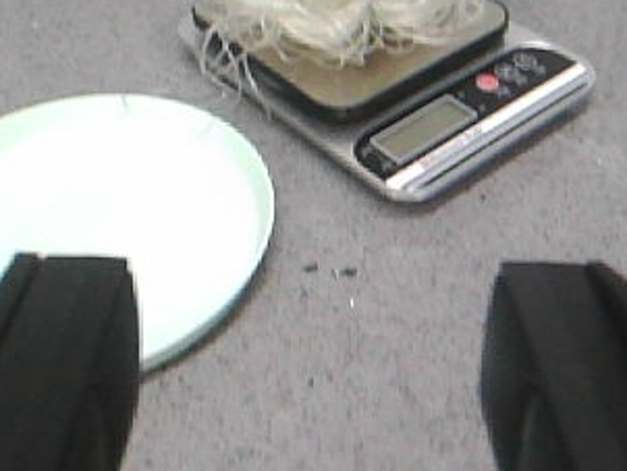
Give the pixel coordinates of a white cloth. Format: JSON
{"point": null}
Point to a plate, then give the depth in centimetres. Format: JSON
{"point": [63, 220], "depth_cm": 48.7}
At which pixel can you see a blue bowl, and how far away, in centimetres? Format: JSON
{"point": null, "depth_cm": null}
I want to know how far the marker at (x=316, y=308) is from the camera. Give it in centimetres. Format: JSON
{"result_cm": null}
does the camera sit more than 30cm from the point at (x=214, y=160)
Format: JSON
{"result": true}
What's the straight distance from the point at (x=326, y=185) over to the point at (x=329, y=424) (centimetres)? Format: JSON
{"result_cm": 13.4}
